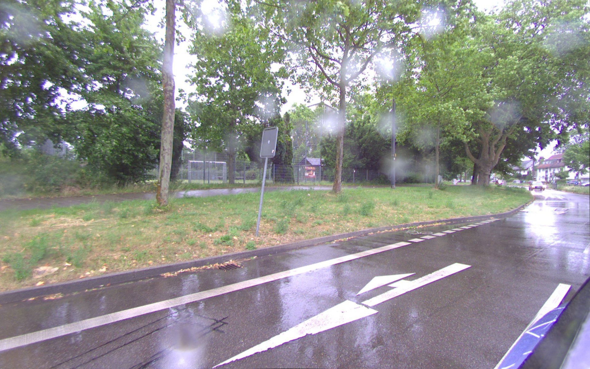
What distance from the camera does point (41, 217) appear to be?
6.87 meters

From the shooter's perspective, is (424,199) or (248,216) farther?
(424,199)

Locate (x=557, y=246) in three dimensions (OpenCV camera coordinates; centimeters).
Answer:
(614, 145, 704)

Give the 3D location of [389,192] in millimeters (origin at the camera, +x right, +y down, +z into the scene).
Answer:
(5611, 611, 17430)

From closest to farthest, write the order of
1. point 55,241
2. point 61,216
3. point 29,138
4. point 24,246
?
point 24,246 < point 55,241 < point 61,216 < point 29,138

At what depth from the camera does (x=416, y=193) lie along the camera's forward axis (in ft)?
57.8

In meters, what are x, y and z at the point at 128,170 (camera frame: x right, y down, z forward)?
(-8.01, -0.48, 15.09)

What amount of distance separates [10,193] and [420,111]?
2219cm

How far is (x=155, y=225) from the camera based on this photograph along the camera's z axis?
268 inches

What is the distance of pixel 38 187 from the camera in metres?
11.6

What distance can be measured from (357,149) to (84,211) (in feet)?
81.5

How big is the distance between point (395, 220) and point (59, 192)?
12.8m

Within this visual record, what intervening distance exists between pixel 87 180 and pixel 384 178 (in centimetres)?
2687

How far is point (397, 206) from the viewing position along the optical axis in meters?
12.5

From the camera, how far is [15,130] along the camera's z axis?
12743 mm

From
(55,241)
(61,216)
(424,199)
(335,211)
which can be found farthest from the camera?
(424,199)

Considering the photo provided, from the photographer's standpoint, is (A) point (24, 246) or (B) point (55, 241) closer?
(A) point (24, 246)

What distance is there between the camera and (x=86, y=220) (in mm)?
6814

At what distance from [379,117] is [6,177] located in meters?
25.7

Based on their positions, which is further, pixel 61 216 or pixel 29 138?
pixel 29 138

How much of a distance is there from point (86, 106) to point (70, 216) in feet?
47.8

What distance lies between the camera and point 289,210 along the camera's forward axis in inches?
369

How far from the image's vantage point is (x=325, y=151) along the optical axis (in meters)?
29.9
